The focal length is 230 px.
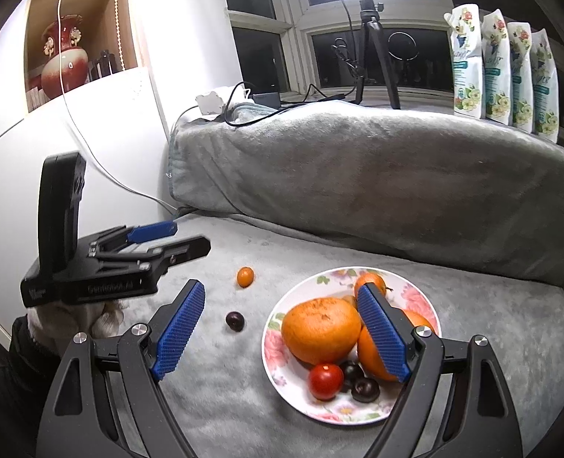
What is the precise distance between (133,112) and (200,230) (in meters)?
0.316

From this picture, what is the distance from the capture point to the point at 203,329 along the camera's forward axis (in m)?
0.258

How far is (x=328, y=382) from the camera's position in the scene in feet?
0.487

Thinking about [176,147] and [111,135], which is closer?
[111,135]

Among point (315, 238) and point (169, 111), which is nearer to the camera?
point (315, 238)

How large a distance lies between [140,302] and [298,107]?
39.3cm

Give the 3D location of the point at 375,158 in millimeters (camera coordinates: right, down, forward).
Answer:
(109, -81, 239)

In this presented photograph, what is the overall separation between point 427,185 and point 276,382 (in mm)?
260

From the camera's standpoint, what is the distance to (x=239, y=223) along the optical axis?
1.480 feet

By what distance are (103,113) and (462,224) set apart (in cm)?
65.1

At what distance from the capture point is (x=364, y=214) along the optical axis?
289 mm

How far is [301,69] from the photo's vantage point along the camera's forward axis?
34.10 inches

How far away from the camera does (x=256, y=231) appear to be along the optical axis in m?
0.414

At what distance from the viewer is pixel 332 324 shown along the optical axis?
0.564ft

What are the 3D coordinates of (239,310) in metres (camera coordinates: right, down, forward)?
(-0.055, 0.106, 0.278)

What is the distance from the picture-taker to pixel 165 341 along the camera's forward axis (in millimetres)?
70

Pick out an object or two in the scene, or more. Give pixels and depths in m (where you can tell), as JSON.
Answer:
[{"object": "white wall", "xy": [35, 175]}, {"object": "red tomato", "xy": [325, 381], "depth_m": 0.149}, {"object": "floral plate", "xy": [337, 414], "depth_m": 0.135}]

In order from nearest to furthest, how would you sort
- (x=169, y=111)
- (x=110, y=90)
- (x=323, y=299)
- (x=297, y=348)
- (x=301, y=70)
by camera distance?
(x=297, y=348), (x=323, y=299), (x=110, y=90), (x=169, y=111), (x=301, y=70)
